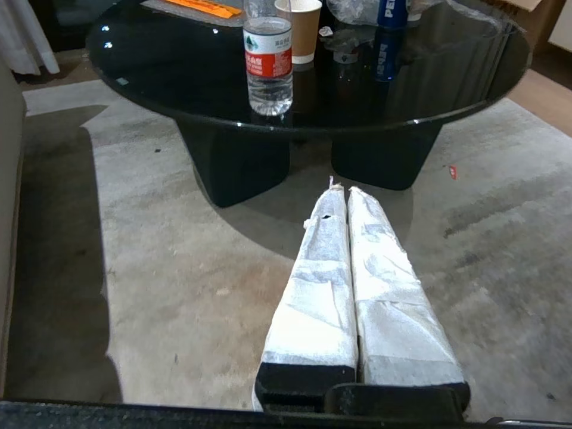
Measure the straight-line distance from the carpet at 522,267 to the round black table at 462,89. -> 50.3 centimeters.
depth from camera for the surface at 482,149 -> 121.6 centimeters.
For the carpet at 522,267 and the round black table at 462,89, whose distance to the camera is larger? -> The carpet.
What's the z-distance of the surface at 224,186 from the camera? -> 99.2 centimeters.
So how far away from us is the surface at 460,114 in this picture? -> 57.3 centimeters.
